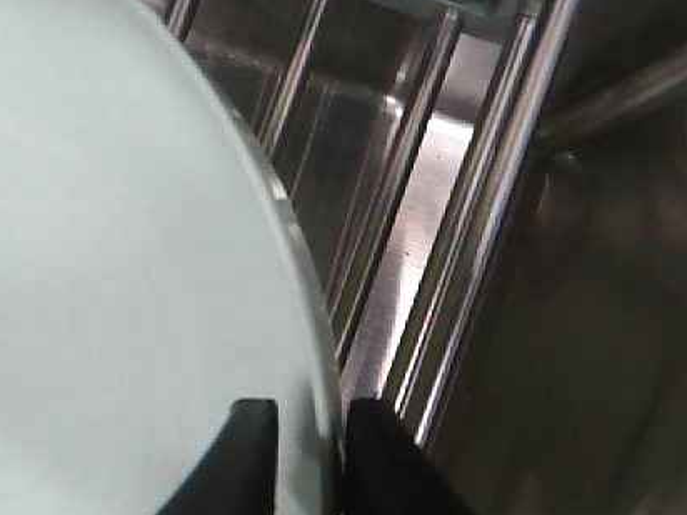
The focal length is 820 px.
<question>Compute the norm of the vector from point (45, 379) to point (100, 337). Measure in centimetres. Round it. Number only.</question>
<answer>2</answer>
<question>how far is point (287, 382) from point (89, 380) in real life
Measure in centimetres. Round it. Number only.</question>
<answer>5</answer>
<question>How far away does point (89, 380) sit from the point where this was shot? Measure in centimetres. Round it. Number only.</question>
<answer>16</answer>
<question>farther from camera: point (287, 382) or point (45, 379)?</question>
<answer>point (45, 379)</answer>
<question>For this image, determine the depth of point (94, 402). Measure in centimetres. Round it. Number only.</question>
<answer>16</answer>
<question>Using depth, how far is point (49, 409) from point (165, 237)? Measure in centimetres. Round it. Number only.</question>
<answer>5</answer>
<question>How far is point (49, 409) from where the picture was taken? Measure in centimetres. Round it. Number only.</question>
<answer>16</answer>
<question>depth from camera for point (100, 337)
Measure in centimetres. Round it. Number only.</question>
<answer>16</answer>
